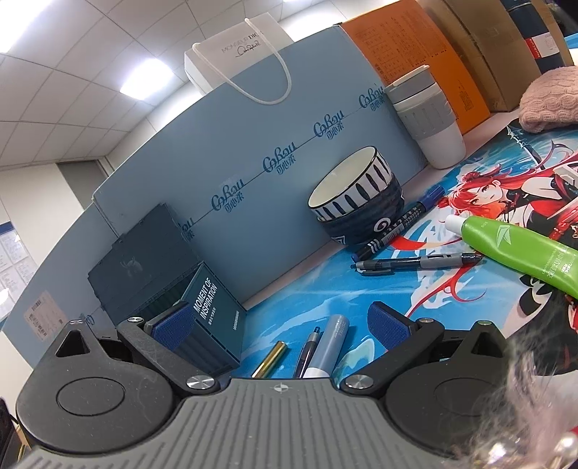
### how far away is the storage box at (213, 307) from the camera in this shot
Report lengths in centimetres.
About 28.9 centimetres from the camera.

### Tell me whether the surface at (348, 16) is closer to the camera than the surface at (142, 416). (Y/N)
N

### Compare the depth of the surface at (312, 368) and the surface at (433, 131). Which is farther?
The farther one is the surface at (433, 131).

